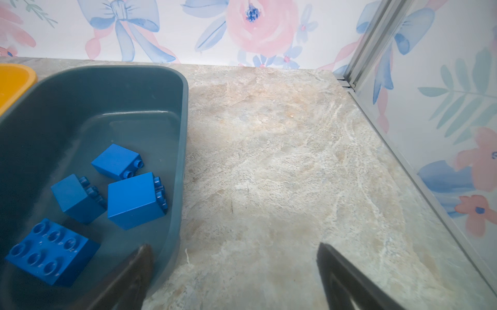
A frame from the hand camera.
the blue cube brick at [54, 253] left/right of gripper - left
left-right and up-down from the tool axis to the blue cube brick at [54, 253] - 14 centimeters left, then 4 centimeters down
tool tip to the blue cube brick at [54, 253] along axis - 3 centimeters
